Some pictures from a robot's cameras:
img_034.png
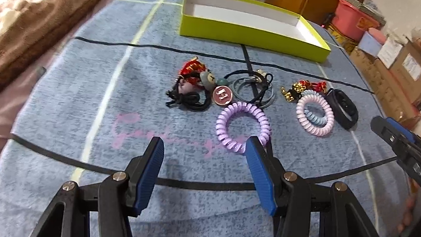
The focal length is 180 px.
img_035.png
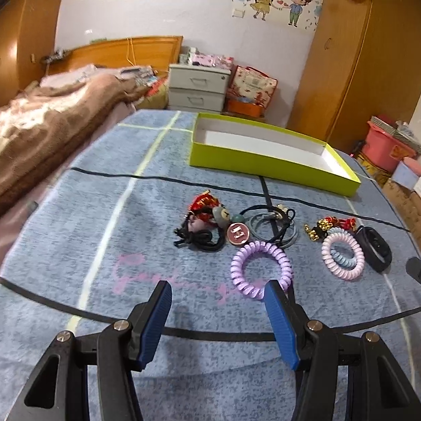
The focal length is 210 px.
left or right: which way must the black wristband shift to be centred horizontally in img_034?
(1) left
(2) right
1
